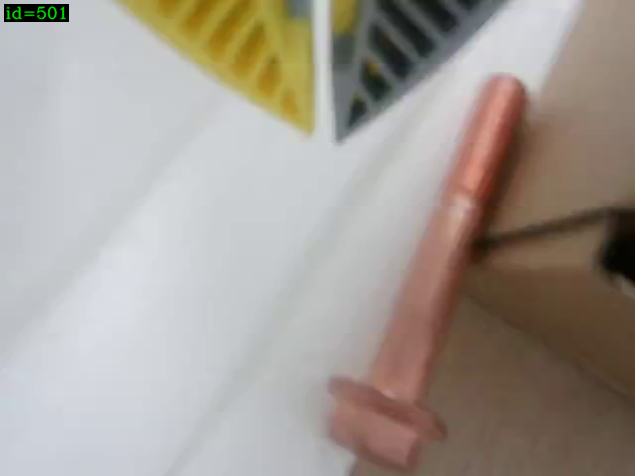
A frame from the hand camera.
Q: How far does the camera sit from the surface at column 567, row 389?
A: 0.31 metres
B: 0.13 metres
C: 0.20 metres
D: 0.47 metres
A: B
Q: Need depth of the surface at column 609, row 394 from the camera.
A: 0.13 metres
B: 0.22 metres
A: A
